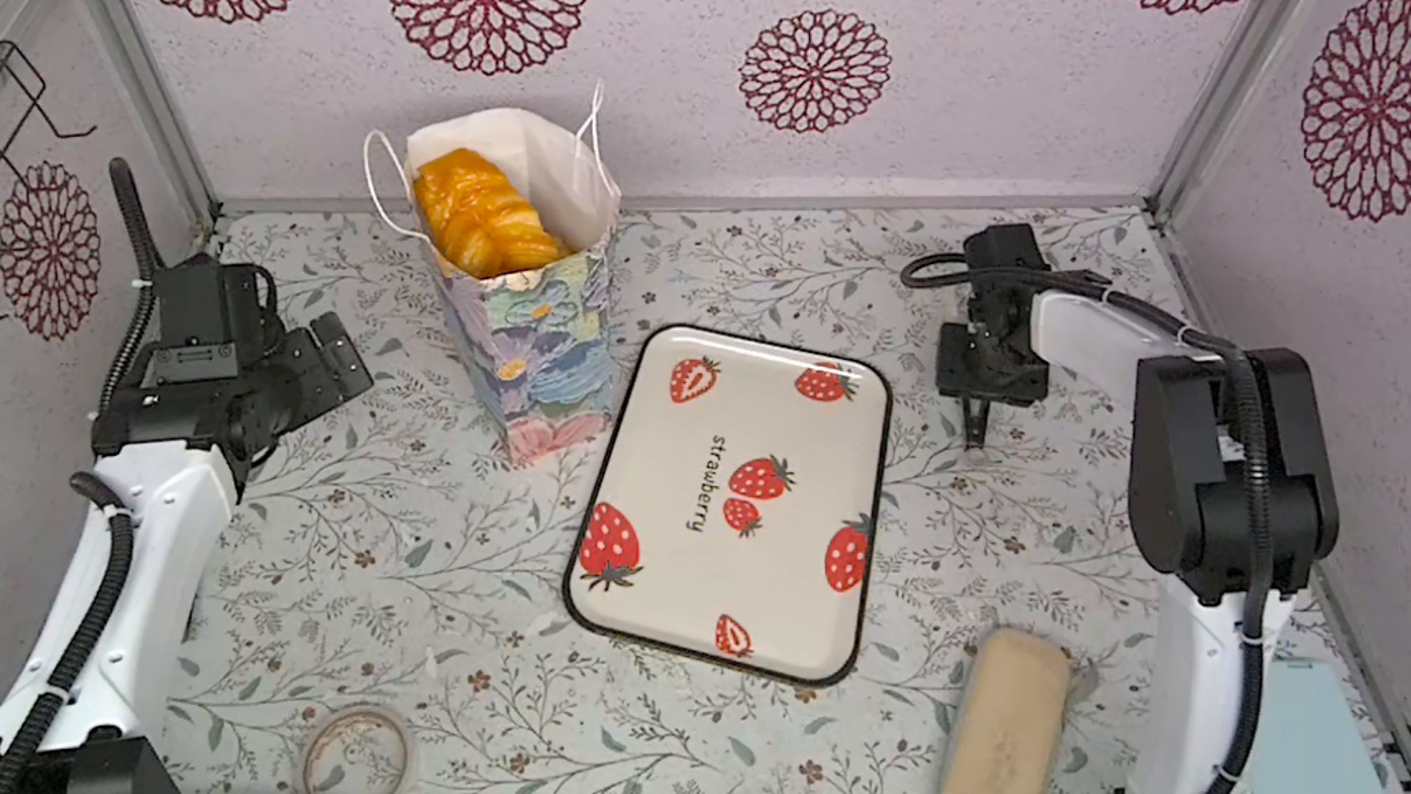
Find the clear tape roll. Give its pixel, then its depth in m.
(359, 752), 0.843 m
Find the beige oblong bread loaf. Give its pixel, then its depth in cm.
(1012, 701), 83.8 cm
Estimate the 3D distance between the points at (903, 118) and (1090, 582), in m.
0.554
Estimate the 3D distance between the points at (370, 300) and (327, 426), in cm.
16.8
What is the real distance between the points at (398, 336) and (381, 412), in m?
0.098
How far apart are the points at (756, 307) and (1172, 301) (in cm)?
47.4
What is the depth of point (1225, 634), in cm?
59.7
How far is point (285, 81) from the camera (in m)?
1.144
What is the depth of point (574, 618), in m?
0.902
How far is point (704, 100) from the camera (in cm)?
117.9
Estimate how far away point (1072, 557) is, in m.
0.953
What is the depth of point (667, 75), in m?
1.153
